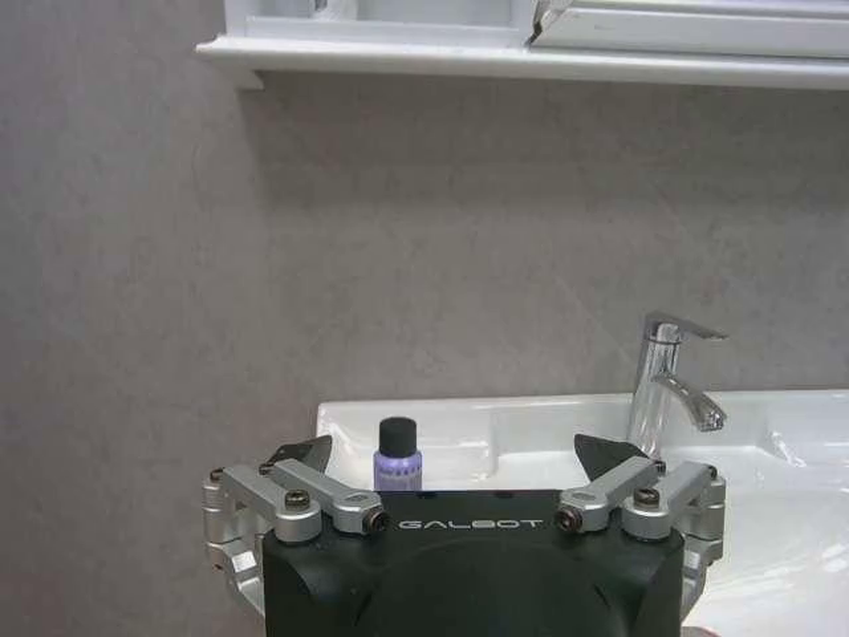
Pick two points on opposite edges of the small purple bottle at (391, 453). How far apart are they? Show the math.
Real size ≈ 4.2 cm
Opposite edges: (374, 453), (421, 453)
Size in the image = 421 − 374 = 47 px
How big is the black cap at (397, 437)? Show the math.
Real size ≈ 3.6 cm
Opposite edges: (397, 417), (397, 457)
Size in the image = 457 − 417 = 40 px
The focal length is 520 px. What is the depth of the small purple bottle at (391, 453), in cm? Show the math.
Depth = focal length × real size / size in the image = 520 × 4.2 / 47 = 46.5 cm
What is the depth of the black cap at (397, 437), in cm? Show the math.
Depth = focal length × real size / size in the image = 520 × 3.6 / 40 = 46.8 cm
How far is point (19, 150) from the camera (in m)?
0.564
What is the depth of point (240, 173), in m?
0.589
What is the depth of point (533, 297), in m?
0.656
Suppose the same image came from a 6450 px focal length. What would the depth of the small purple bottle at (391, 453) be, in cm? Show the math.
Depth = focal length × real size / size in the image = 6450 × 4.2 / 47 = 576.4 cm
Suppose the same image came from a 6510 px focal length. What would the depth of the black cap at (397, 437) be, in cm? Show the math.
Depth = focal length × real size / size in the image = 6510 × 3.6 / 40 = 585.9 cm
